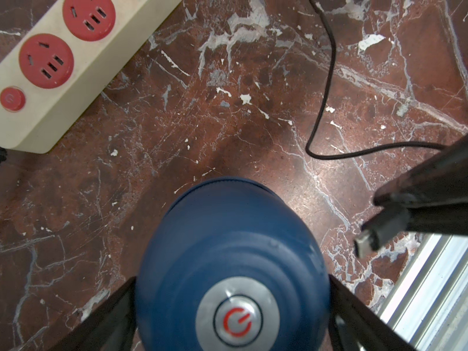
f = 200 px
how far do the fingers have to go forward to get to the power strip seen at (24, 111)
1: 8.5 cm
2: 30.1 cm
3: 16.0 cm

1: 8.5 cm

Determine whether the round grey button seen at (239, 315) is within 4.2 cm of the end-effector fingertips.
1: No
2: Yes

2: Yes

Q: in the gripper frame, how should the end effector translate to align with the power strip seen at (24, 111)?
1: right by 14.9 cm; up by 6.2 cm
2: left by 14.9 cm; down by 6.2 cm
3: left by 14.9 cm; up by 6.2 cm
4: right by 14.9 cm; down by 6.2 cm

3: left by 14.9 cm; up by 6.2 cm

